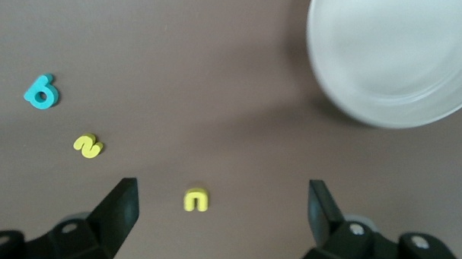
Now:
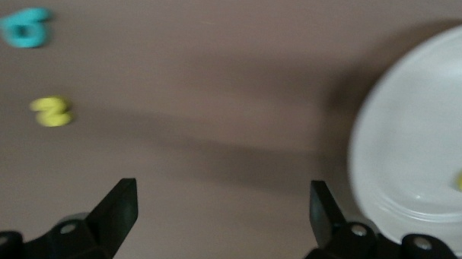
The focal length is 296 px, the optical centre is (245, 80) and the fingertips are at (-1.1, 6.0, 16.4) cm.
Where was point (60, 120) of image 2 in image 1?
[98, 148]
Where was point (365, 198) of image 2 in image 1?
[359, 106]
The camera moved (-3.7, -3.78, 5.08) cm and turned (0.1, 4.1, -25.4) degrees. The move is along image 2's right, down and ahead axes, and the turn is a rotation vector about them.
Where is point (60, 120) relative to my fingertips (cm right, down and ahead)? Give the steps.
Same point in image 1: (98, 148)
Lens distortion: small
Without the rotation = (98, 148) rotated by (-0.1, -4.1, 25.4) degrees = (55, 74)
Parallax in y = 74 - 120 = -46 px
Pixels from centre = 74 - 80 = -6 px
Depth = (focal length * move down - pixels from centre * move ahead) / parallax = (296 * (-3.78) - (-6) * 5.08) / (-46) = (-1118.88 - (-30.48)) / (-46) = -1088.4 / (-46) = 23.7 cm
Right of the camera ≈ -15.0 cm
Down from the camera ≈ 3.2 cm
Offset = (right, down, depth) - fingertips = (-15.0, 3.2, 23.7) - (-1.1, 6.0, 16.4) = (-13.9, -2.8, 7.3) cm
Would the fingertips close on that exact spot? no
